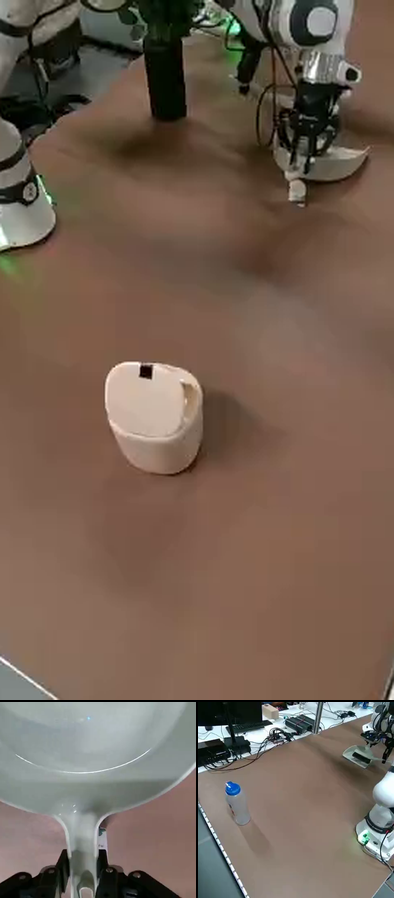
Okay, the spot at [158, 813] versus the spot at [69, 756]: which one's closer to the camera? the spot at [69, 756]
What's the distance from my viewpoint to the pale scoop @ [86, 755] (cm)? roughly 17.5 centimetres
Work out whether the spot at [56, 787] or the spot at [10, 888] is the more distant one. the spot at [56, 787]
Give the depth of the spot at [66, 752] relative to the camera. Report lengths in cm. roughly 17.3 centimetres
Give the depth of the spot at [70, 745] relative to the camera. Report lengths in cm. roughly 17.1 centimetres
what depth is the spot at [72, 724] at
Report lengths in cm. roughly 16.4 centimetres
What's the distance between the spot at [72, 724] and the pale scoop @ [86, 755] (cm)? roughly 3.5 centimetres
